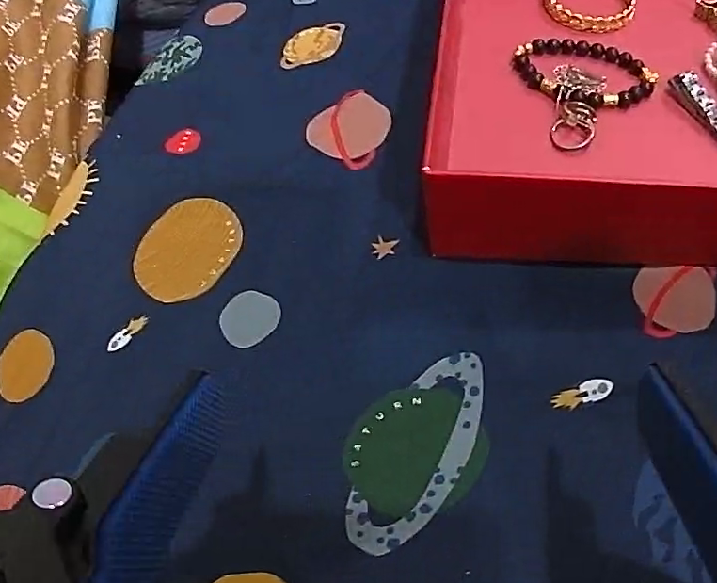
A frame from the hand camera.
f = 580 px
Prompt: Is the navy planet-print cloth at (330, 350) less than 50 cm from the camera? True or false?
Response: True.

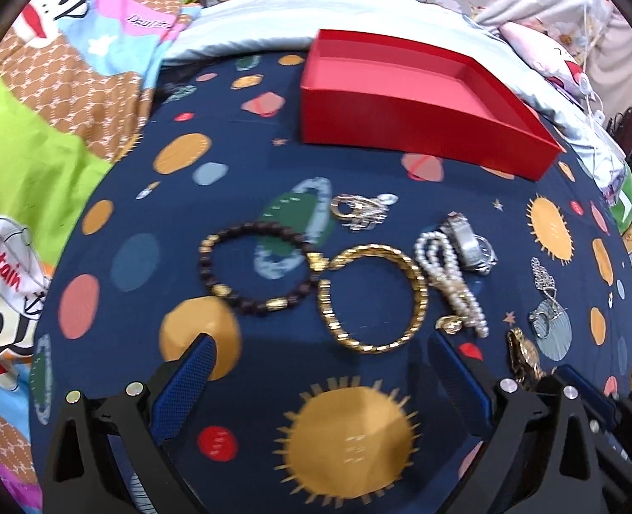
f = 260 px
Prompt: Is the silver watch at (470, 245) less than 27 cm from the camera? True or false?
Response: True.

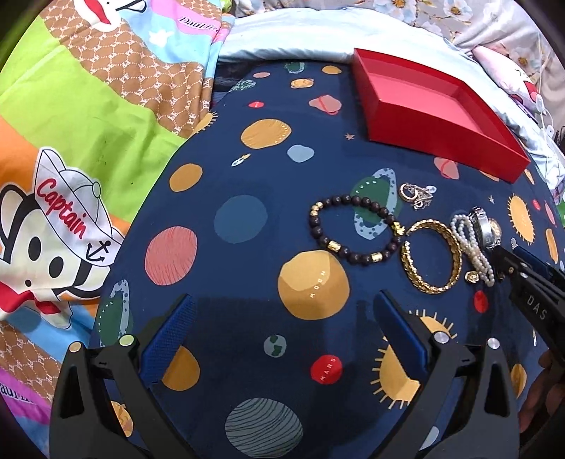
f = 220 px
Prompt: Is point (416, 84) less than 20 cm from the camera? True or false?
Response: False.

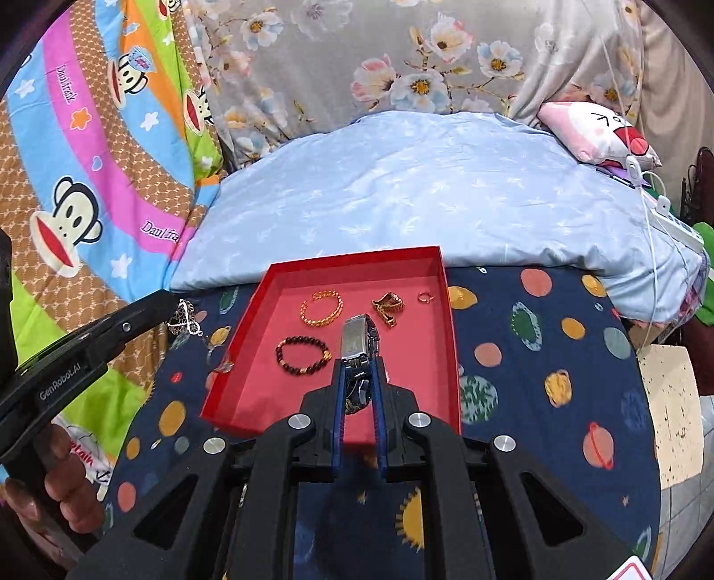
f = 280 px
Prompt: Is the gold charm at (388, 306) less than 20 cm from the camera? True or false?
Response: False.

